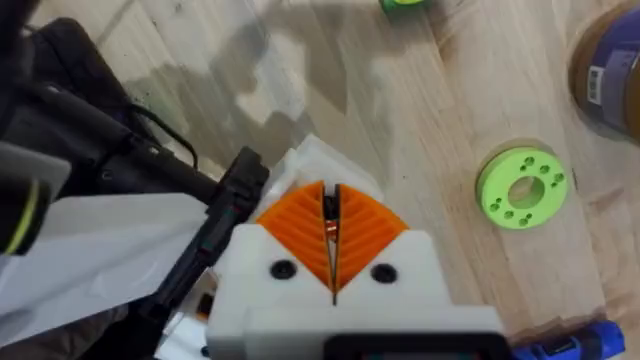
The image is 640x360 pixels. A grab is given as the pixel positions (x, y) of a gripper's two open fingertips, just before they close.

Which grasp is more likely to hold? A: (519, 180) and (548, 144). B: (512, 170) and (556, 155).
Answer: A

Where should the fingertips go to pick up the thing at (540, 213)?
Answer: [[481, 222], [515, 187]]

